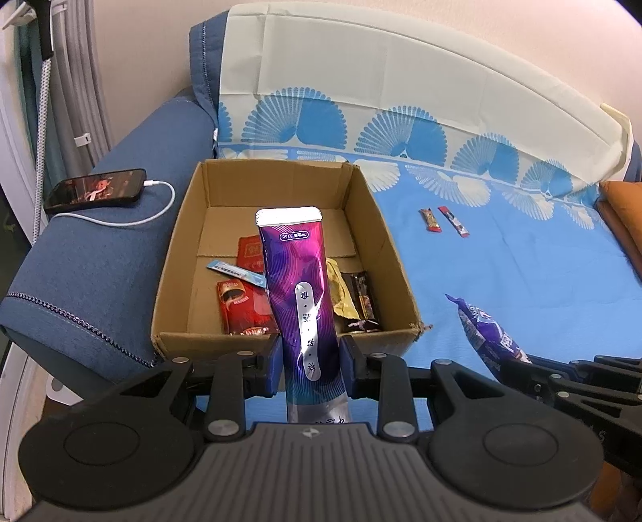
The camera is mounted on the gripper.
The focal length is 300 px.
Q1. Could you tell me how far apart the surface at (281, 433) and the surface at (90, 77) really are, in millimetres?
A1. 1099 millimetres

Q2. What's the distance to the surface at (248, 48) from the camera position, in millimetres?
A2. 555 millimetres.

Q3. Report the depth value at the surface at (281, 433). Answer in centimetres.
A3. Depth: 5.9 centimetres.

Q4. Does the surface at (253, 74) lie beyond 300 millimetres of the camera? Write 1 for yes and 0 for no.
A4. 1

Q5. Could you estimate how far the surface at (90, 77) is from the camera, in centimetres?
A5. It's about 60.2 centimetres away.

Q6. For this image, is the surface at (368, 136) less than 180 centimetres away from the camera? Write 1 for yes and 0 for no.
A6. 1

